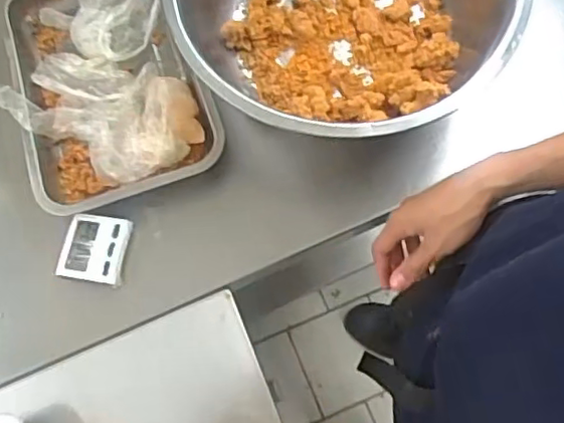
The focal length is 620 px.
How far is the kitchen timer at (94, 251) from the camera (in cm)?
66.0
